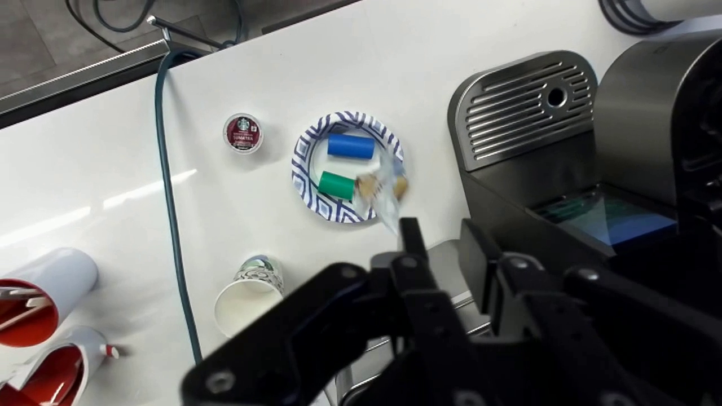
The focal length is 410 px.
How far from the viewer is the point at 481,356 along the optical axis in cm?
8.8

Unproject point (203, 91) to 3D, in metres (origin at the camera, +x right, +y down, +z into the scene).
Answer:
(-0.208, -0.147, 0.537)

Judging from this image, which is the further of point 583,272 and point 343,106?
point 343,106

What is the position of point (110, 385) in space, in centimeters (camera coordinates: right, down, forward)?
(-39.4, 28.2, 64.4)

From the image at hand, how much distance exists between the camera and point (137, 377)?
0.64 m

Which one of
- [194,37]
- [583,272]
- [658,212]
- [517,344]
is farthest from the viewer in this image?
[194,37]

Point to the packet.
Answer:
(386,194)

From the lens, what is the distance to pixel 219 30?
1.31 metres

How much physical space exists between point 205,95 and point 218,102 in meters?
0.02

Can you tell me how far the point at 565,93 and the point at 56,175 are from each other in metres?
0.68

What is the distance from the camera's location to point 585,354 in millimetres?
80

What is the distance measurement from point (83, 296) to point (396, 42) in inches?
21.40

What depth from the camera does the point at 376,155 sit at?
576 mm

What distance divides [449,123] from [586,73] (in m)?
0.19

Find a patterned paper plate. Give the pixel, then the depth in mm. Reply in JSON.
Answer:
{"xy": [305, 168], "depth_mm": 556}

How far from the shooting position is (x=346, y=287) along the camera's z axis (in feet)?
0.37

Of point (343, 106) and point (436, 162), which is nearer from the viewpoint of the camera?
point (343, 106)

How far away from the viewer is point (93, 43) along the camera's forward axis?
128.9 cm

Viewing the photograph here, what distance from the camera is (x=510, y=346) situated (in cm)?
9.4
